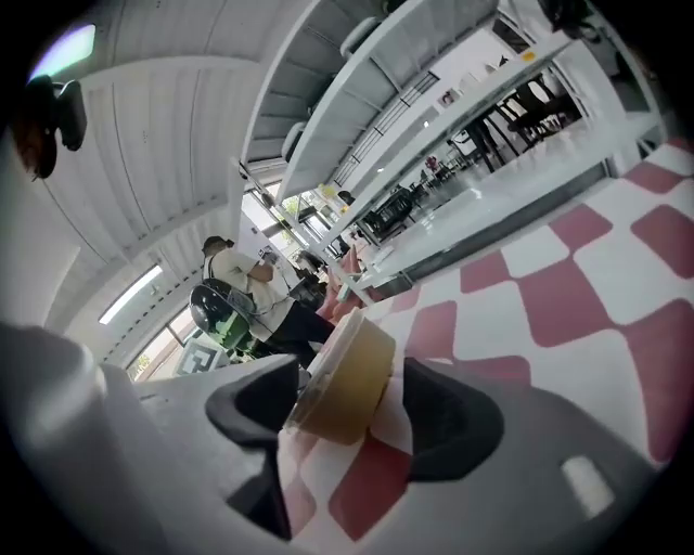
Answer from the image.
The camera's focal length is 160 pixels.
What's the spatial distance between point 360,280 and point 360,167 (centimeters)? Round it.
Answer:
706 cm
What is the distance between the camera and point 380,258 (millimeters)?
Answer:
1103 mm
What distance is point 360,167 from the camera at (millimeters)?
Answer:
6318 mm
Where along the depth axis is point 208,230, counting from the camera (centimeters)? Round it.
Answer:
251 cm
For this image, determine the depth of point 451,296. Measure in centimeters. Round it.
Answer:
21 cm
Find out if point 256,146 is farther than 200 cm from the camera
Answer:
no
